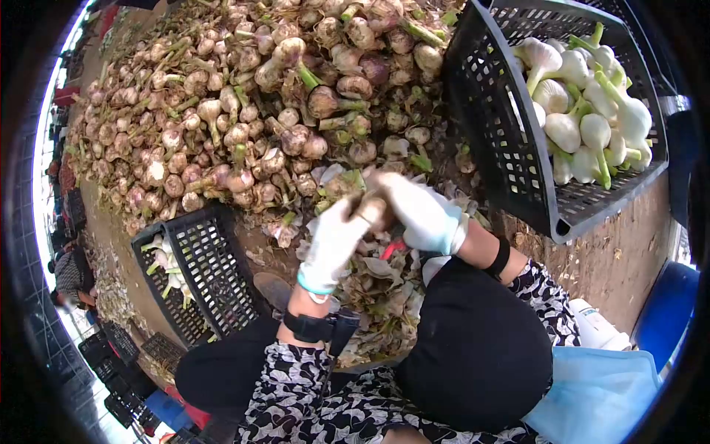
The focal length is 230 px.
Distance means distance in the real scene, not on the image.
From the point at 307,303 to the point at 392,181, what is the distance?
0.603 feet

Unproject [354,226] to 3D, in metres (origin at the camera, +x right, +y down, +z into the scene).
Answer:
(-0.005, 0.015, 0.267)

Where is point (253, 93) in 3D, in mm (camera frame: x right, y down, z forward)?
(-235, -267, 416)

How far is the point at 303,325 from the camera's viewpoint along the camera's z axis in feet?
0.82

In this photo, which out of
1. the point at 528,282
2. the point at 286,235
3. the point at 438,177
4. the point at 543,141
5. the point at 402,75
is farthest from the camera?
the point at 286,235

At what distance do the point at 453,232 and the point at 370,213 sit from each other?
10.5 centimetres

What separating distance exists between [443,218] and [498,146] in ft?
0.51

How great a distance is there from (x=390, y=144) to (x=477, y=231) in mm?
265

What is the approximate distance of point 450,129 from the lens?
1.491 ft

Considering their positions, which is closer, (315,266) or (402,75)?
(315,266)

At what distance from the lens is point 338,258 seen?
260mm

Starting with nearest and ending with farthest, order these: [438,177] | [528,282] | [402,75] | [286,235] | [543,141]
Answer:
[543,141]
[528,282]
[402,75]
[438,177]
[286,235]

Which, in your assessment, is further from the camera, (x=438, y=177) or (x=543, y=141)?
(x=438, y=177)

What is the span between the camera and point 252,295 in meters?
0.59

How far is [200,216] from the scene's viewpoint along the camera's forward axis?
465 mm

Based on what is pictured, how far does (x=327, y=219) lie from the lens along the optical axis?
0.943 ft

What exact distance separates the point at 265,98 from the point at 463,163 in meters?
0.46

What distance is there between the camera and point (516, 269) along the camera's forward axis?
250 mm

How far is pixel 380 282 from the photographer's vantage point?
49.3 cm

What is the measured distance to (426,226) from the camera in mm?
264

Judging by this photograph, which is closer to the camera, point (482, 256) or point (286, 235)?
point (482, 256)

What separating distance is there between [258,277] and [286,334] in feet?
1.19

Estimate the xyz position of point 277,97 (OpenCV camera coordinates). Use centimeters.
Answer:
(-18.9, -27.0, 45.6)
